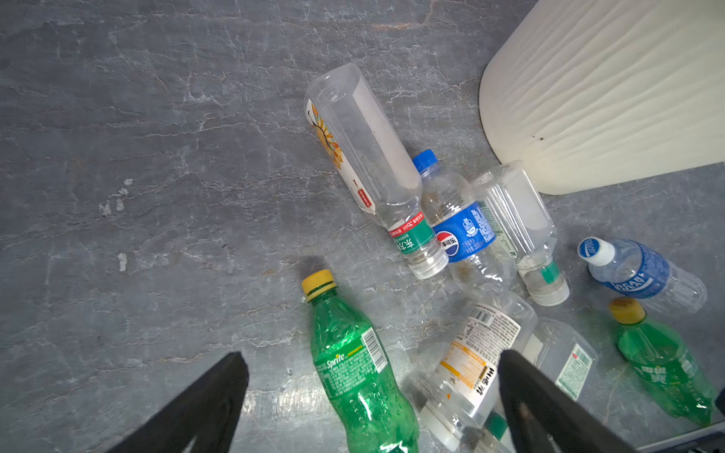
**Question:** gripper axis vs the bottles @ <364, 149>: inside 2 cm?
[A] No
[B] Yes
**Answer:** [A]

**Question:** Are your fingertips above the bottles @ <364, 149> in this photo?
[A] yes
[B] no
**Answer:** [B]

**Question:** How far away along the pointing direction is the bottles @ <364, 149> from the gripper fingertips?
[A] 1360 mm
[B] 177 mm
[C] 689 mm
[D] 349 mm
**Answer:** [B]

